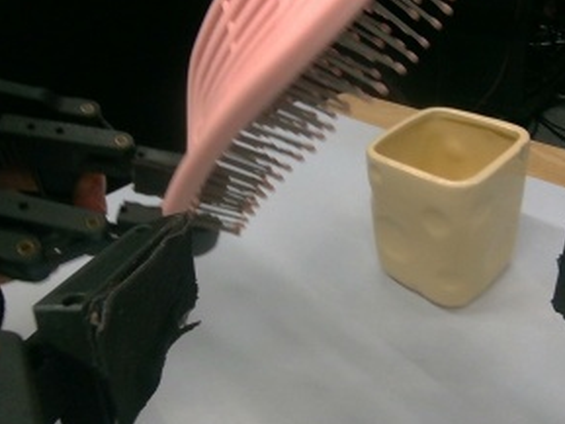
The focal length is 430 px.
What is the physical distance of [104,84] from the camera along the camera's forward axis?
1.00 meters

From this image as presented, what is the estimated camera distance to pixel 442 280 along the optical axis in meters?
0.27

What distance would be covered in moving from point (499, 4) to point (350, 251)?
51.53 inches

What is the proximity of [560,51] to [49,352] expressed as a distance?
192.1cm

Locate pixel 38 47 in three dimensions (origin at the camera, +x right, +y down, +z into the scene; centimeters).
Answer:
(-49.5, -33.6, 92.7)

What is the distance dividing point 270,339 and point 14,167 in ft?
0.62

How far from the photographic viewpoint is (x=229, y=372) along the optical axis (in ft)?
0.96

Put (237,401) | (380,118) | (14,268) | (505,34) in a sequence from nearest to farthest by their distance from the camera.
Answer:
(14,268), (237,401), (380,118), (505,34)

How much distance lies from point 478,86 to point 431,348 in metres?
1.42

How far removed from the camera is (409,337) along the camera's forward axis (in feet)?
0.92

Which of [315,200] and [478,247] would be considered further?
[315,200]

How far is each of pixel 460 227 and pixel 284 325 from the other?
0.481 ft

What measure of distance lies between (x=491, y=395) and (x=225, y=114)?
0.732ft

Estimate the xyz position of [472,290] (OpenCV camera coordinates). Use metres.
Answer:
(0.128, 0.053, 0.273)

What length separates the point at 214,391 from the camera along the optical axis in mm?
284

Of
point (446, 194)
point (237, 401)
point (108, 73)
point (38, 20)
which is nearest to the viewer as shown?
point (446, 194)

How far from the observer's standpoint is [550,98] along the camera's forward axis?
163.3 cm

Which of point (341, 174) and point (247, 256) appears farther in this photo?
point (341, 174)

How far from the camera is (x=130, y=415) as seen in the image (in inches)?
2.78

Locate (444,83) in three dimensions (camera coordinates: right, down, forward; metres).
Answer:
(0.616, -0.490, 1.551)

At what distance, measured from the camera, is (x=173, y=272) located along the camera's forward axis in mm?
83

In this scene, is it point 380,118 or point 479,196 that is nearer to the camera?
point 479,196

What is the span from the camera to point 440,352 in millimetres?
265
